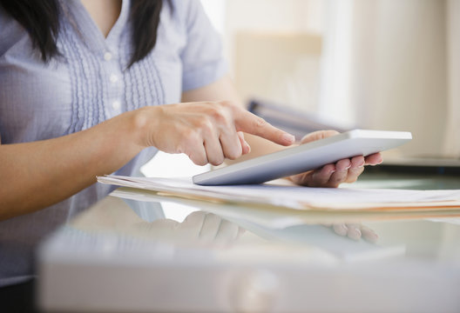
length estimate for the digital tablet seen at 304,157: 22.5 cm
